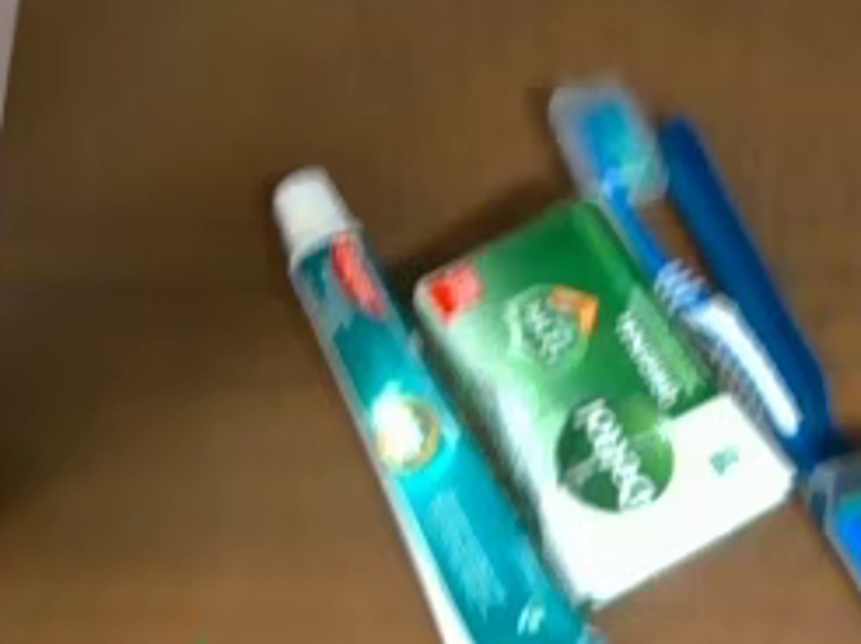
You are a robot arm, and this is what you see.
**Question:** Can you estimate how wide the green packet actually is?
**Answer:** approx. 0.051 metres

**Question:** Next: overall length of the green packet.
**Answer:** approx. 0.086 metres

